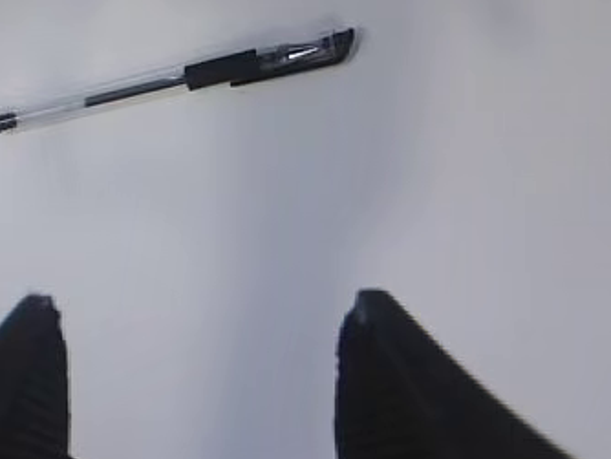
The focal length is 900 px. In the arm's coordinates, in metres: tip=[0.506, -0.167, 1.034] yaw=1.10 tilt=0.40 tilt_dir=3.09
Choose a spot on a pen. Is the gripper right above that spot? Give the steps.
Pen: at (257, 64)
Where the gripper would land: (285, 155)
Offset right in the image ≈ -0.011 m
Offset up in the image ≈ 0.036 m
Image right, in the arm's axes = (cos(yaw), sin(yaw)) = (cos(1.10), sin(1.10)) = (0.454, 0.891)
Image up, in the arm's axes = (-sin(yaw), cos(yaw)) = (-0.891, 0.454)
Move = offset right × image right + offset up × image up = -0.011 × (0.454, 0.891) + 0.036 × (-0.891, 0.454) = (-0.037, 0.007) m
Goal = tip + move = (0.506, -0.167) + (-0.037, 0.007) = (0.469, -0.160) m
Distance to move = √((-0.037)² + 0.007²) = 0.038 m
Lined up (within 0.02 m)? 0.038 ≥ 0.02, so no
